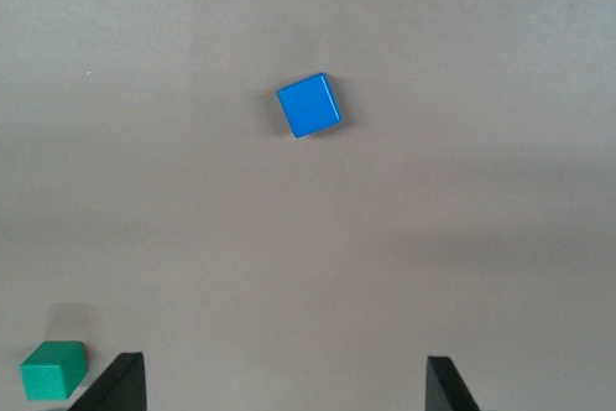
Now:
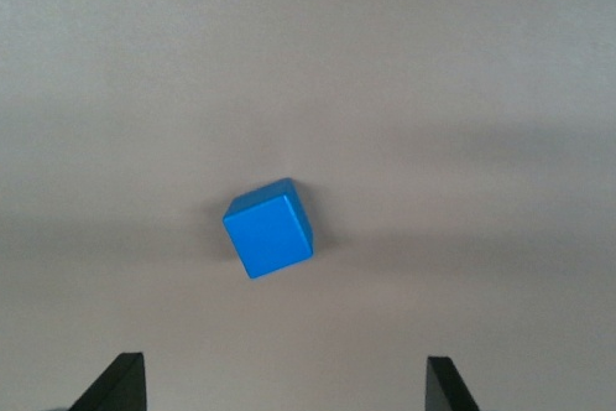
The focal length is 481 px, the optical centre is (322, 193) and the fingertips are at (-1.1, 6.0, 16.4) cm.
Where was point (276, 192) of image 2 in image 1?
[315, 75]
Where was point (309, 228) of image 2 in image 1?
[338, 106]
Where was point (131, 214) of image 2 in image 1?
[206, 98]
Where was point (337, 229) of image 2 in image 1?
[358, 115]
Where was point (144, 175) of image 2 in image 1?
[216, 68]
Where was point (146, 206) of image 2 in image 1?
[217, 92]
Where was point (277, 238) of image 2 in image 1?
[315, 106]
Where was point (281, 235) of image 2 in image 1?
[318, 105]
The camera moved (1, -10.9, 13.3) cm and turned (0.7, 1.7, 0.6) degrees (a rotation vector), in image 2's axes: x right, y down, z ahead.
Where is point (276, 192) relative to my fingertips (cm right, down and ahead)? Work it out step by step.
In image 1: (315, 75)
Lens distortion: small
Without the rotation = (315, 75) rotated by (-0.7, -1.7, -0.6) degrees = (300, 81)
Parallax in y = 81 - 192 = -111 px
Pixels from centre = 81 - 193 = -112 px
Depth = (focal length · move down - pixels from centre · move ahead) / parallax = (481 · (-10.9) - (-112) · 13.3) / (-111) = (-5242.9 - (-1489.6)) / (-111) = -3753.3 / (-111) = 33.8 cm
Right of the camera = (x - centre x) · depth / focal length = (276 - 322) · 33.8 / 481 = -3.2 cm
Down from the camera = (y - centre y) · depth / focal length = (192 - 193) · 33.8 / 481 = -0.1 cm
From the fingertips = (right, down, depth) - fingertips = (-3.2, -0.1, 33.8) - (-1.1, 6.0, 16.4) = (-2.1, -6.1, 17.4) cm
Between the fingers? no
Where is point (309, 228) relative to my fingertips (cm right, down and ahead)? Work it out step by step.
In image 1: (338, 106)
Lens distortion: small
Without the rotation = (338, 106) rotated by (-0.7, -1.7, -0.6) degrees = (323, 112)
Parallax in y = 112 - 228 = -116 px
Pixels from centre = 112 - 193 = -81 px
Depth = (focal length · move down - pixels from centre · move ahead) / parallax = (481 · (-10.9) - (-81) · 13.3) / (-116) = (-5242.9 - (-1077.3)) / (-116) = -4165.6 / (-116) = 35.9 cm
Right of the camera = (x - centre x) · depth / focal length = (309 - 322) · 35.9 / 481 = -1.0 cm
Down from the camera = (y - centre y) · depth / focal length = (228 - 193) · 35.9 / 481 = 2.6 cm
From the fingertips = (right, down, depth) - fingertips = (-1.0, 2.6, 35.9) - (-1.1, 6.0, 16.4) = (0.1, -3.4, 19.5) cm
Between the fingers? no
